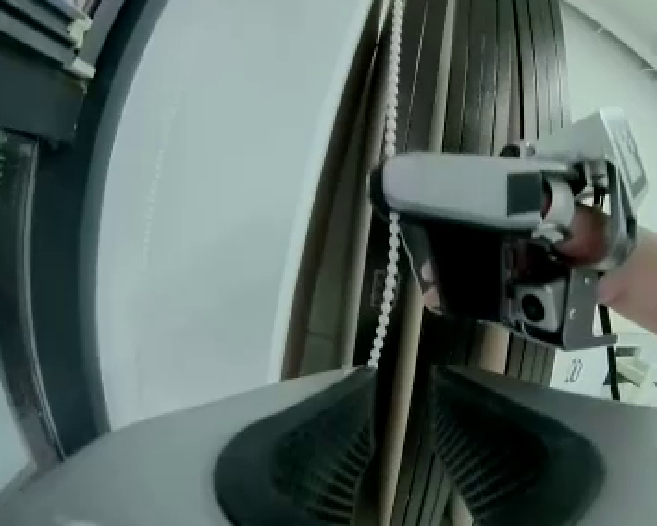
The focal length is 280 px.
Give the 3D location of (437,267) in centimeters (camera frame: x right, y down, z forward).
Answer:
(6.6, 0.4, 16.2)

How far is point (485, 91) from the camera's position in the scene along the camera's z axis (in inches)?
15.61

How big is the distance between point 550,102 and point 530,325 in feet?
1.740

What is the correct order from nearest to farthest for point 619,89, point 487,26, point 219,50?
point 219,50
point 487,26
point 619,89

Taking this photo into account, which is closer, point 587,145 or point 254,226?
point 587,145

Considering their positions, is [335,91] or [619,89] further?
[619,89]

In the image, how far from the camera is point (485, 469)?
0.211 feet

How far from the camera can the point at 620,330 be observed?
0.907 m

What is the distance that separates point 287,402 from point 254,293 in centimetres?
24.9

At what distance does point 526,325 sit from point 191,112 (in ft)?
1.235

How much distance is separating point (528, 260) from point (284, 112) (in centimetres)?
27.2

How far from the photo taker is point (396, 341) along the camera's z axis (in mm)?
374

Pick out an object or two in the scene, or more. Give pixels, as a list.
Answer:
- chain (393, 250)

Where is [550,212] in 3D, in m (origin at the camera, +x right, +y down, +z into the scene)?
(0.107, -0.024, 0.107)

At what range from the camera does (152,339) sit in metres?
0.338

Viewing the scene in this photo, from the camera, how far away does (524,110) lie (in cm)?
39.5

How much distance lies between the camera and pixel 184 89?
282mm

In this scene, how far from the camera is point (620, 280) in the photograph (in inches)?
5.07
